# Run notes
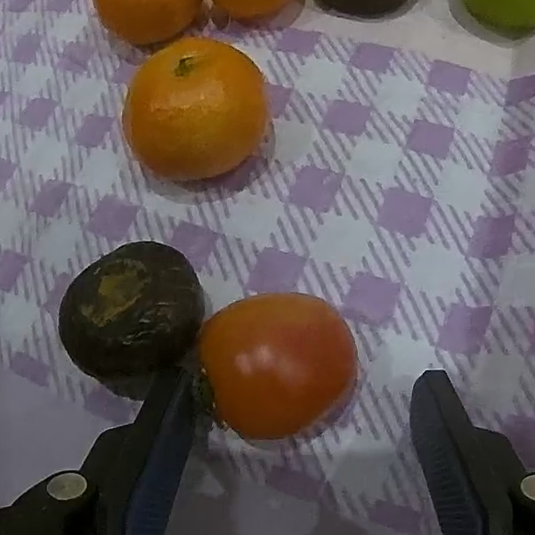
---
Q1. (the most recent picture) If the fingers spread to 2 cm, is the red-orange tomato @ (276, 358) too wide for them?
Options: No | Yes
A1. Yes

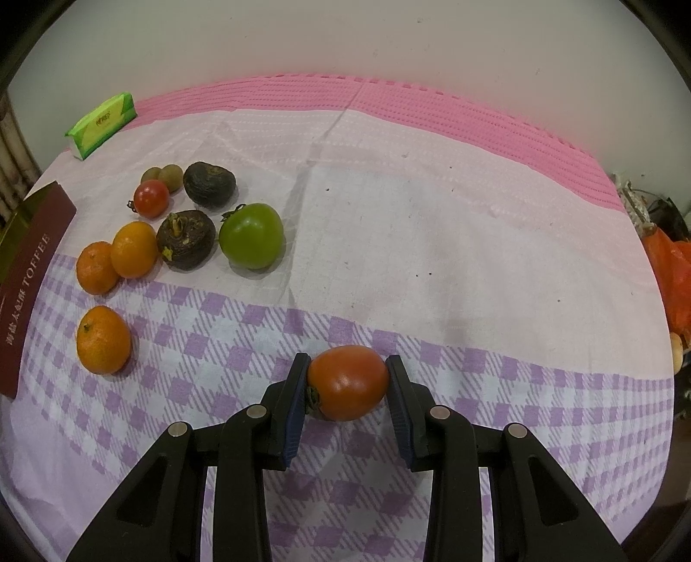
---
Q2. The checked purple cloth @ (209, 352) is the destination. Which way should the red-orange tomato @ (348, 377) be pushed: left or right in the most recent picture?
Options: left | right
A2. left

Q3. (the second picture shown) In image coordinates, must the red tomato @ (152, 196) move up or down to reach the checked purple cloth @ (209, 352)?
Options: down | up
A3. down

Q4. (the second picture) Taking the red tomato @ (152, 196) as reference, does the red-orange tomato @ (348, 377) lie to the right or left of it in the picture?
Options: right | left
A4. right

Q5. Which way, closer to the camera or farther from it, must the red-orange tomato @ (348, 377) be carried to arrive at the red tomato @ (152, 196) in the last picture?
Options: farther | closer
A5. farther

